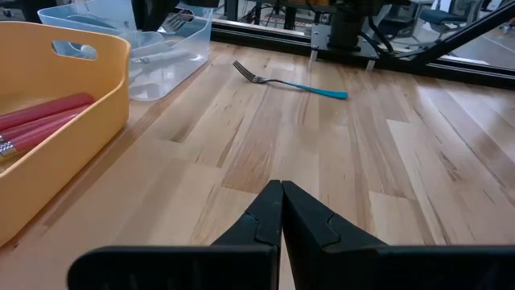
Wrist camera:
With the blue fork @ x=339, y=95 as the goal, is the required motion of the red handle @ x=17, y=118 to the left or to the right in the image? right
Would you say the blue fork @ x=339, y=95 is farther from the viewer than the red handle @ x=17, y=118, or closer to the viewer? farther
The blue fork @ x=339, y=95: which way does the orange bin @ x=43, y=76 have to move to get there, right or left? right
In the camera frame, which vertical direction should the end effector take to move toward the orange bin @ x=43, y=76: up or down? up
